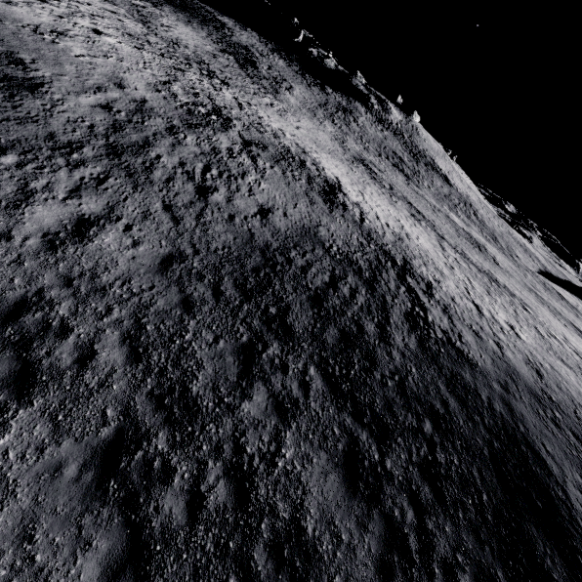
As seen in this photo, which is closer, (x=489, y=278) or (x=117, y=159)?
(x=117, y=159)

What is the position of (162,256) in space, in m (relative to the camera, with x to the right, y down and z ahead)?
(-4.30, -1.17, 10.34)

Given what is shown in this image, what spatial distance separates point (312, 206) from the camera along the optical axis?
61.4 feet

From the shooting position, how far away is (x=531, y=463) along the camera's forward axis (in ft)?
37.9

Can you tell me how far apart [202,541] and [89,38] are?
85.8 ft

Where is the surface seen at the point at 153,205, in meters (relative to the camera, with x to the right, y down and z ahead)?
(-5.22, -3.26, 11.71)

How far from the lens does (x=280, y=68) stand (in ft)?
193

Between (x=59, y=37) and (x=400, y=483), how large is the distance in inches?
1015

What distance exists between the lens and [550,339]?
2508 cm

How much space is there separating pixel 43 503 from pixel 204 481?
2830 mm

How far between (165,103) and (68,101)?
6037 mm

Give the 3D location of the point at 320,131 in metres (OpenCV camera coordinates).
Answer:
(4.13, -22.52, 43.63)

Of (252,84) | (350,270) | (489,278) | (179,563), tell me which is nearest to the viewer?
(179,563)

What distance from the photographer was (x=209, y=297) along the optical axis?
33.3ft

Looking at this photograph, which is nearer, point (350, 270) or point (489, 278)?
point (350, 270)

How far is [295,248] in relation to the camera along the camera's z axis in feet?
47.3

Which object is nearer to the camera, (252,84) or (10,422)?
(10,422)

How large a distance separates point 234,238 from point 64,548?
10.0m

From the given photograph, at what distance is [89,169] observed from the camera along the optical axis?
37.0 feet

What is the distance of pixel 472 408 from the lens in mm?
12270

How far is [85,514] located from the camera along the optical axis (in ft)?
18.5

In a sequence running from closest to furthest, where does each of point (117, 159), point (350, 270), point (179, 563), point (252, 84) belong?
point (179, 563) → point (117, 159) → point (350, 270) → point (252, 84)

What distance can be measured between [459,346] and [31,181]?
59.8ft
